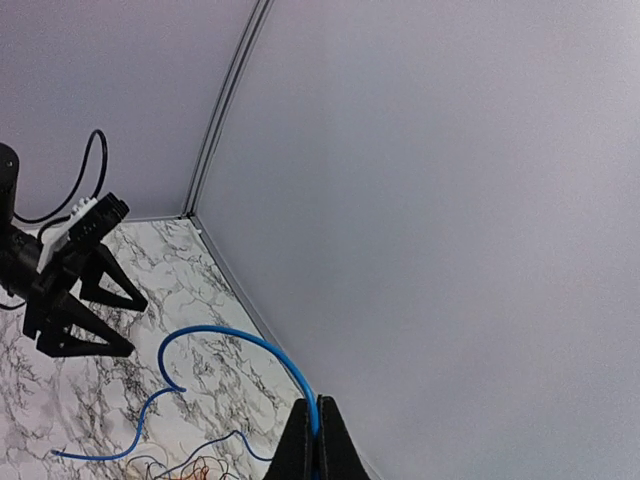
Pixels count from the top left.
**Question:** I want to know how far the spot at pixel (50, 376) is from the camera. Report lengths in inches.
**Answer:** 16.9 inches, roughly.

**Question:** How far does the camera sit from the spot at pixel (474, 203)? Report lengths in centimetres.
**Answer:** 42.4 centimetres.

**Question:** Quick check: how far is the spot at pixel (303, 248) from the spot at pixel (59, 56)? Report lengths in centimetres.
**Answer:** 64.7 centimetres or so.

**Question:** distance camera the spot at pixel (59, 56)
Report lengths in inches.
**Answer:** It's 19.7 inches away.

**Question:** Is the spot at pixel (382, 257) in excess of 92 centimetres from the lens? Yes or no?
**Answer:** no

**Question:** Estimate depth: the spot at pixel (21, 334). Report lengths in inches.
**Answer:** Looks like 17.7 inches.

